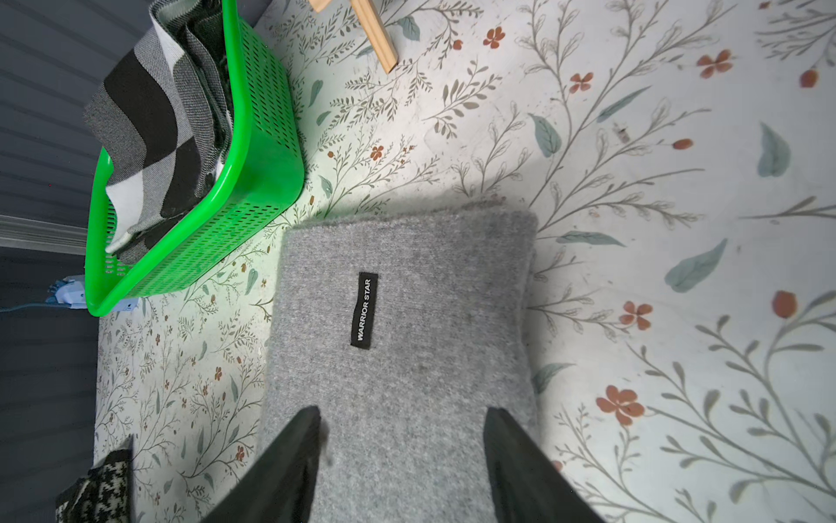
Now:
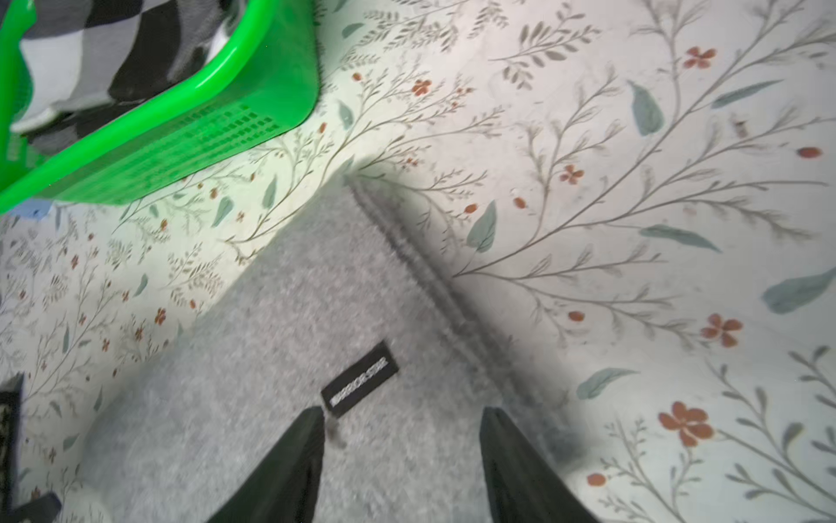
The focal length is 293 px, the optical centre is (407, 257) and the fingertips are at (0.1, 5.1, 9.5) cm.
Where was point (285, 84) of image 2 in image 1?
[276, 176]
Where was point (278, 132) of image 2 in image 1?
[280, 211]
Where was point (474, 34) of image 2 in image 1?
[409, 101]
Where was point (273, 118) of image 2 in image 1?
[272, 204]
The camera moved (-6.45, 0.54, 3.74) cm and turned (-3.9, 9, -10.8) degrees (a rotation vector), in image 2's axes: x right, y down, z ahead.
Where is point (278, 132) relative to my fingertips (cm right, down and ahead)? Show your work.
In image 1: (280, 211)
Lens distortion: small
Corrected for the turn = (280, 211) rotated by (3.9, -9, 10.8) degrees = (233, 155)
Disparity in x = 233 - 278 = -45 px
Pixels from centre = 233 - 407 = -174 px
Depth = (focal length · move right - pixels from centre · move ahead) / disparity = (293 · (-6.45) - (-174) · 3.74) / (-45) = (-1889.85 - (-650.76)) / (-45) = -1239.09 / (-45) = 27.5 cm
Right of the camera ≈ -12.1 cm
Down from the camera ≈ -10.9 cm
From the fingertips = (right, down, depth) - fingertips = (-12.1, -10.9, 27.5) - (0.1, 5.1, 9.5) = (-12.2, -16.0, 18.0) cm
Between the fingers? no
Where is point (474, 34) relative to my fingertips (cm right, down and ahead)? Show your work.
In image 1: (409, 101)
Lens distortion: small
Corrected for the turn = (409, 101) rotated by (3.9, -9, 10.8) degrees = (395, 73)
Disparity in x = 395 - 474 = -79 px
Pixels from centre = 395 - 407 = -12 px
Depth = (focal length · move right - pixels from centre · move ahead) / disparity = (293 · (-6.45) - (-12) · 3.74) / (-79) = (-1889.85 - (-44.88)) / (-79) = -1844.97 / (-79) = 23.4 cm
Right of the camera ≈ 5.4 cm
Down from the camera ≈ -16.6 cm
From the fingertips = (right, down, depth) - fingertips = (5.4, -16.6, 23.4) - (0.1, 5.1, 9.5) = (5.3, -21.7, 13.9) cm
Between the fingers? no
